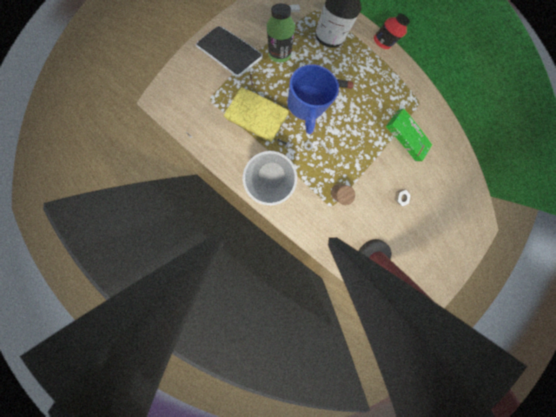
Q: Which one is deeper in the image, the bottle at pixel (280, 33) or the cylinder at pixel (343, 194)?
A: cylinder
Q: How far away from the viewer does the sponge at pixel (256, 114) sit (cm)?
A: 31.5
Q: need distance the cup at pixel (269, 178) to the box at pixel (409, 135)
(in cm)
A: 31.5
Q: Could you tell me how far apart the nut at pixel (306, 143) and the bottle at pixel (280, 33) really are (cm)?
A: 21.2
